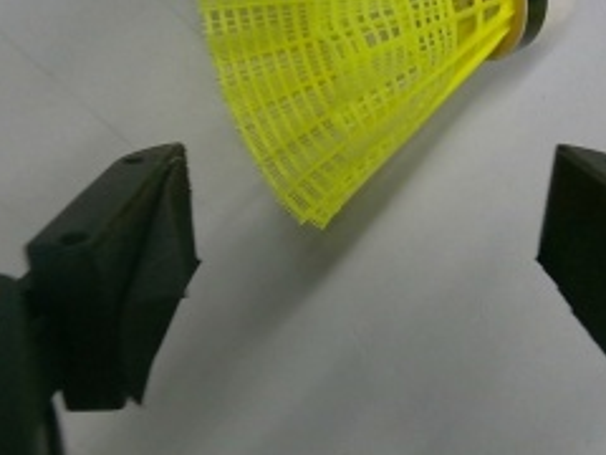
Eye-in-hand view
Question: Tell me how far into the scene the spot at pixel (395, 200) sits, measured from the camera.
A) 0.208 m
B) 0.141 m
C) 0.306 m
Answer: B)

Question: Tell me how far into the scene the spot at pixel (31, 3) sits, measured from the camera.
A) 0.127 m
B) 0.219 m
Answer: A)

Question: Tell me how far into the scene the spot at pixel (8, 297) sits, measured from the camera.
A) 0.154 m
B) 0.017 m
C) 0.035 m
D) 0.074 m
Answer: D)

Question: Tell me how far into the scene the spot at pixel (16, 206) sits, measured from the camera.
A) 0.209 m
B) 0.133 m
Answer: B)

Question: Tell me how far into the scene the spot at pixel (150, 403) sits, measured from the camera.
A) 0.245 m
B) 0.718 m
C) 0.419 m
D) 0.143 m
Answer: D)

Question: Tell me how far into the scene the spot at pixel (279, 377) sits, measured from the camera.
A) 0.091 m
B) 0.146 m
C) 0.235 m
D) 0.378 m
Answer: B)

